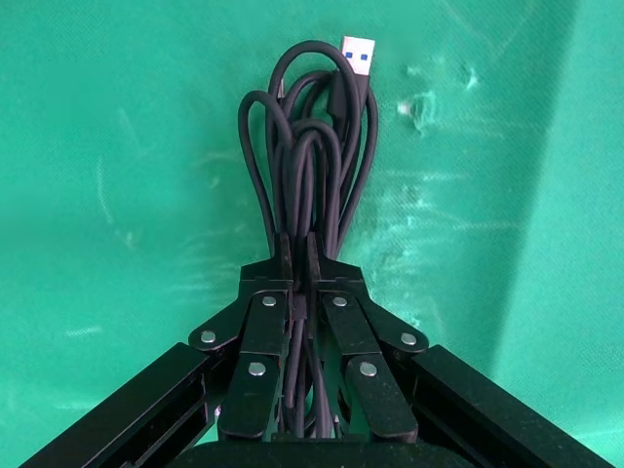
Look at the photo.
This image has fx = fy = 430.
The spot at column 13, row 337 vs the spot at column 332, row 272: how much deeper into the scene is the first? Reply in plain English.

Around 5.1 cm, I think.

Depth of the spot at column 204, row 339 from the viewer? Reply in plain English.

About 10.5 cm.

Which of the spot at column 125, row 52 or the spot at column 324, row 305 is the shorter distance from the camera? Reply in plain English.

The spot at column 324, row 305 is closer to the camera.

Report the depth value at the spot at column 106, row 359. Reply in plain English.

Close to 19.7 cm.

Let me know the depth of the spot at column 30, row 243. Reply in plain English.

18.3 cm, roughly.

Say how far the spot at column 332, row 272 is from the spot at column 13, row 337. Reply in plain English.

About 16.6 cm, straight-line.

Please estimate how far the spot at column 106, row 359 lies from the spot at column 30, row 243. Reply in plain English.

approx 6.5 cm

